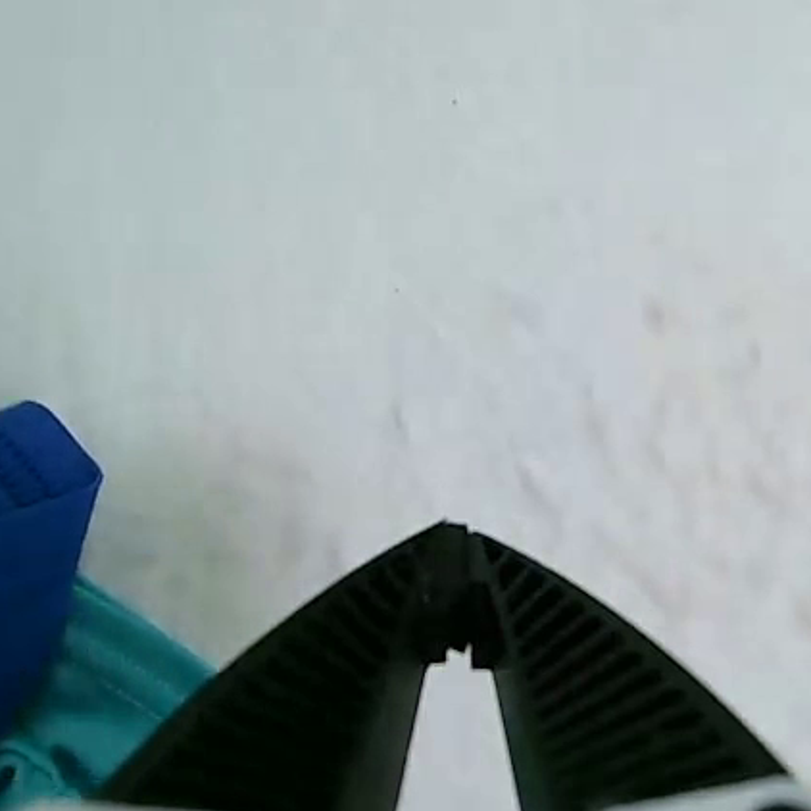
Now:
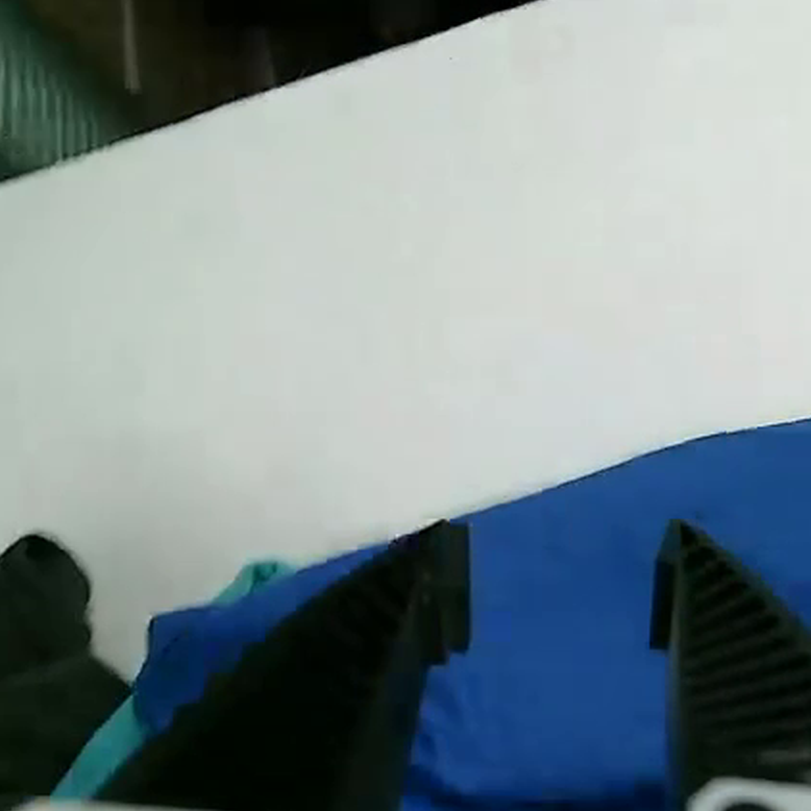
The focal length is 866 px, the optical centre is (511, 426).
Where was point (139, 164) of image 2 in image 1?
out of view
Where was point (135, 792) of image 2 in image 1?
on the gripper
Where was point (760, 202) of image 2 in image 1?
out of view
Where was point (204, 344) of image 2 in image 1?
out of view
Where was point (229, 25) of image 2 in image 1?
out of view
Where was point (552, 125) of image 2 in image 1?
out of view
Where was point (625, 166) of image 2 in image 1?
out of view
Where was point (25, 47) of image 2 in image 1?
out of view
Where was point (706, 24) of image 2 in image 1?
out of view
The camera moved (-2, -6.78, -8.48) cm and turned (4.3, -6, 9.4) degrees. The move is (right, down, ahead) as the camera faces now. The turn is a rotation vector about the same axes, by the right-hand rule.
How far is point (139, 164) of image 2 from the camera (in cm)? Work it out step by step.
Same point in image 1: out of view, so can't triangulate
Depth ~ 43.4 cm
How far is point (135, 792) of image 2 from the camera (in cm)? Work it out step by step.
Same point in image 1: it moves with the camera, so can't triangulate
Depth ~ 8.1 cm
